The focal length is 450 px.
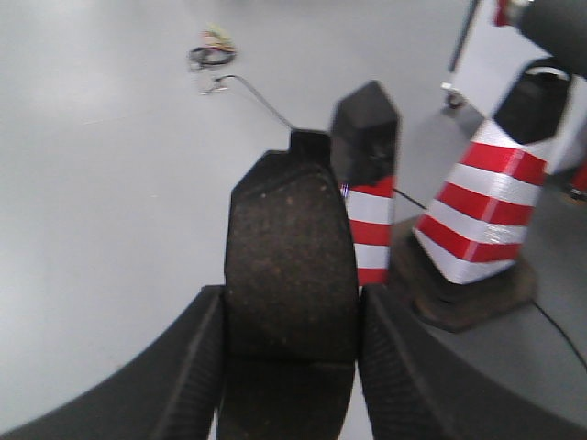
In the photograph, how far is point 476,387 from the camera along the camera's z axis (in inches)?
2.92

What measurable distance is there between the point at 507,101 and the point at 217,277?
1041 mm

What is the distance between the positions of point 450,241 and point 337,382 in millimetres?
1175

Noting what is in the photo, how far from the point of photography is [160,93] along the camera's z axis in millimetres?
1689

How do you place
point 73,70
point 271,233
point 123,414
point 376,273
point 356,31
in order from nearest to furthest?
1. point 123,414
2. point 271,233
3. point 376,273
4. point 73,70
5. point 356,31

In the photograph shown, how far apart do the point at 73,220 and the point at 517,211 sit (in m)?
1.239

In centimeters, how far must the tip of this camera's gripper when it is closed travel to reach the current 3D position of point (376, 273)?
110.7

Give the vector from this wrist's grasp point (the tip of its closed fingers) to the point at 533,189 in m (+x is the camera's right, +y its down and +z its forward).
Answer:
(0.572, -0.070, 0.966)

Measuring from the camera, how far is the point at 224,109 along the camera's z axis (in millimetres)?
2006

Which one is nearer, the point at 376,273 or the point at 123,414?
the point at 123,414

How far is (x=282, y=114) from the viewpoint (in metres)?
2.215

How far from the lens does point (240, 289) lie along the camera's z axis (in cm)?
10.5

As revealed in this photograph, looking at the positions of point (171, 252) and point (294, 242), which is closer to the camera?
point (294, 242)

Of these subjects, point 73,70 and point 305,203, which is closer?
point 305,203

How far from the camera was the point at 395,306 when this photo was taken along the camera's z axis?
0.104 meters

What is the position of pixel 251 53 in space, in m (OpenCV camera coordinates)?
(-0.175, -0.644, 1.914)

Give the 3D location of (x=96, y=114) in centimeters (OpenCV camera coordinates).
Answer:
(-67.8, -31.8, 157.2)

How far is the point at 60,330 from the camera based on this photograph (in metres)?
1.429

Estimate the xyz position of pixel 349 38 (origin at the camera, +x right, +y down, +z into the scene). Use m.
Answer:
(0.328, -0.969, 2.632)

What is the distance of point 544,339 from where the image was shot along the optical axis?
134.7 centimetres

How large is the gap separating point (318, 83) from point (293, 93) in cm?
15.8

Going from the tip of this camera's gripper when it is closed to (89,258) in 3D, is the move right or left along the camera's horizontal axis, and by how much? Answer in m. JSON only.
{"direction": "left", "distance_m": 0.577}

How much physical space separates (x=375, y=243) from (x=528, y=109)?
17.48 inches

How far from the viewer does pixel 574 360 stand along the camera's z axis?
1.321m

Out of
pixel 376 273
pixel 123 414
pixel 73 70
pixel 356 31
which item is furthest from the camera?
pixel 356 31

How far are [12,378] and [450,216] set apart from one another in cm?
132.0

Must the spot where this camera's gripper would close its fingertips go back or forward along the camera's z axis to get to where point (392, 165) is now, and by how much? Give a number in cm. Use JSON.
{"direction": "forward", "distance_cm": 82.1}
